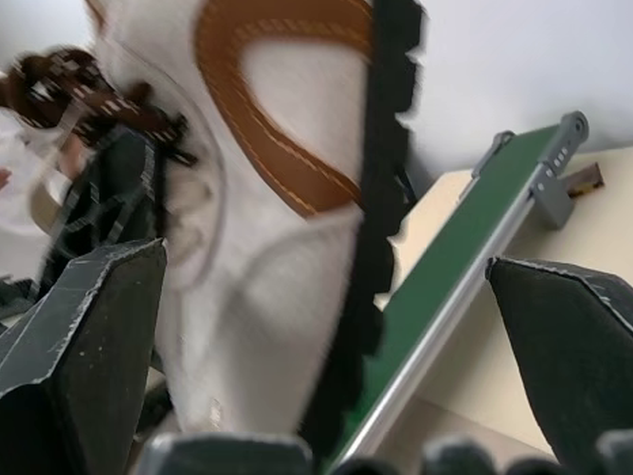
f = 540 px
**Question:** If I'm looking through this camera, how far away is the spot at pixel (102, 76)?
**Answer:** Roughly 11.4 cm.

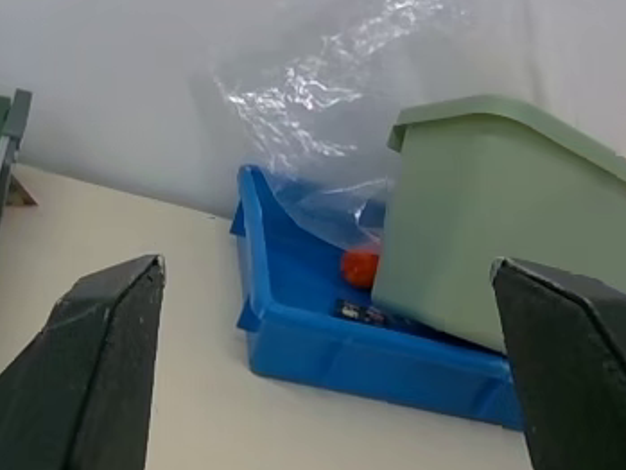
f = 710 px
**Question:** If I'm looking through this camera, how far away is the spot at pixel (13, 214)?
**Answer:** Roughly 53.9 cm.

